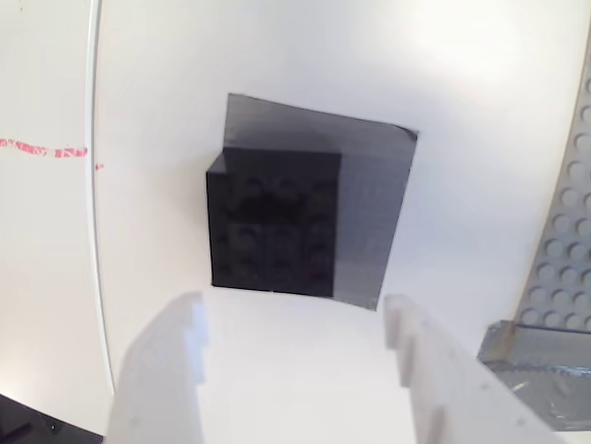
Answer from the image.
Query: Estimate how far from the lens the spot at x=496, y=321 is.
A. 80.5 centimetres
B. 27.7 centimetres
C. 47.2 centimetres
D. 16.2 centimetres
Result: D
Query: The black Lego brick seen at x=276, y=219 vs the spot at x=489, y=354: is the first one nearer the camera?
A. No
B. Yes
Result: B
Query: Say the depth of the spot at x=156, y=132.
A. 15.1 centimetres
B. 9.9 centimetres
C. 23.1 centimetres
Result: A
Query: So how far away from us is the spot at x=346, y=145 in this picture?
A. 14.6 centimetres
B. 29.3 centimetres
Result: A
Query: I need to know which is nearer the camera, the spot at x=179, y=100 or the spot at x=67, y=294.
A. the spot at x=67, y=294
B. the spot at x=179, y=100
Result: B
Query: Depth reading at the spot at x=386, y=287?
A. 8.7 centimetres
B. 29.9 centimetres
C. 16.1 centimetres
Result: C
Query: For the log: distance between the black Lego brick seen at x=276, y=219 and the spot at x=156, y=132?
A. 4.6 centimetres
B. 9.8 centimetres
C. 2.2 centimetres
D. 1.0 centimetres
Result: A
